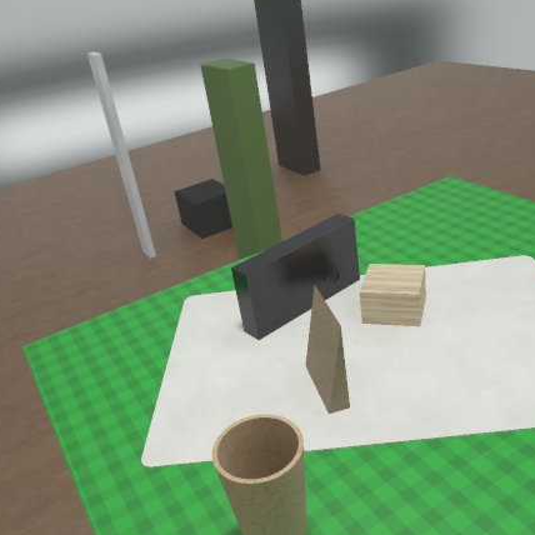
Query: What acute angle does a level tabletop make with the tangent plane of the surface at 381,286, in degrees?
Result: 1
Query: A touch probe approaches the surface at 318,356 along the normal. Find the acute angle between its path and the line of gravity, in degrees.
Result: 77
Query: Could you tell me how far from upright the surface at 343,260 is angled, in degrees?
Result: 0
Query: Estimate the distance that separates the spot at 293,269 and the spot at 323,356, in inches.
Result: 7
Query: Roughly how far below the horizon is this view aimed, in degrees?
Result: 28
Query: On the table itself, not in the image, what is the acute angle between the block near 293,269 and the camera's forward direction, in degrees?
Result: 55
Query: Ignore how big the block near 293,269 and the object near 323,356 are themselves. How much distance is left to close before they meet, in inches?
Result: 4
